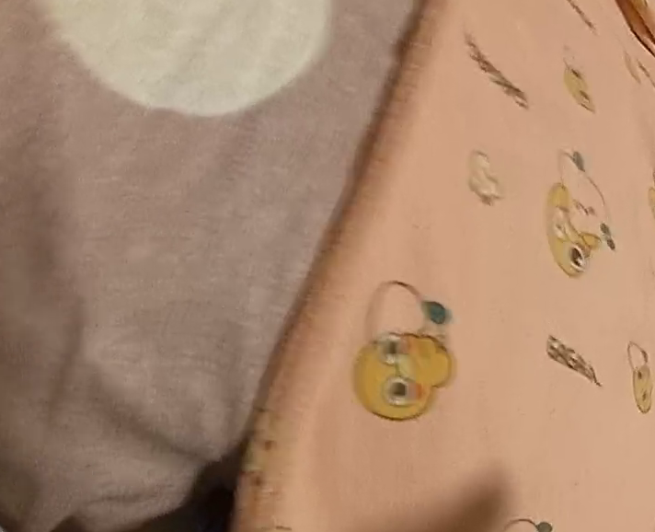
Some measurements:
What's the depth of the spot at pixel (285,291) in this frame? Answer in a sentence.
The camera is separated from the spot at pixel (285,291) by 8.6 centimetres.

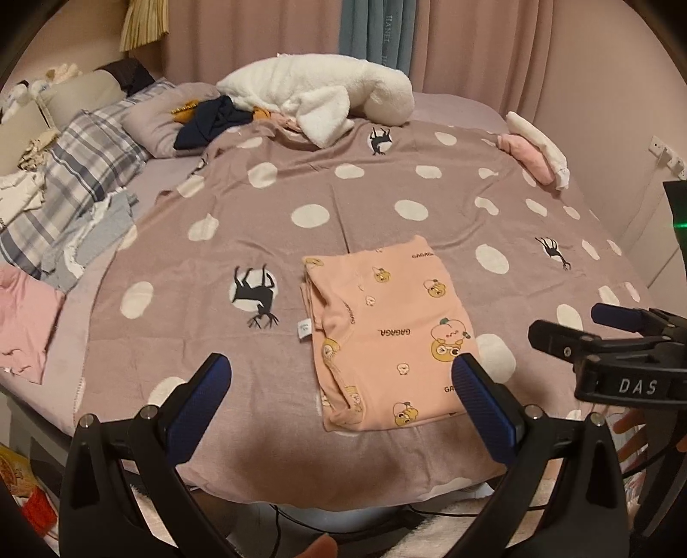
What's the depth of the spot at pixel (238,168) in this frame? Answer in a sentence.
The camera is separated from the spot at pixel (238,168) by 50.5 centimetres.

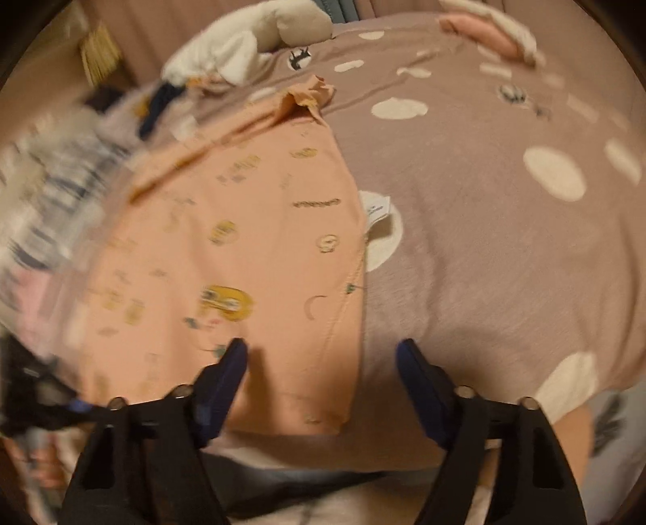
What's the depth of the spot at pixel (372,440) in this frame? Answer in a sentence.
The camera is separated from the spot at pixel (372,440) by 8.7 centimetres.

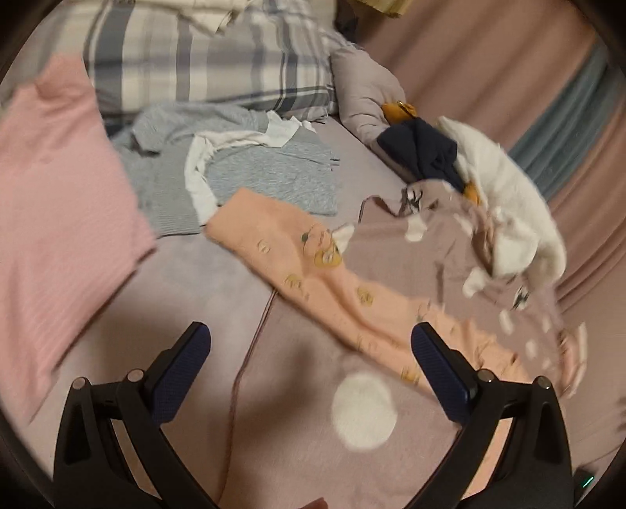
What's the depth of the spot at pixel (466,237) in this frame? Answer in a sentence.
The camera is separated from the spot at pixel (466,237) by 42.1 centimetres.

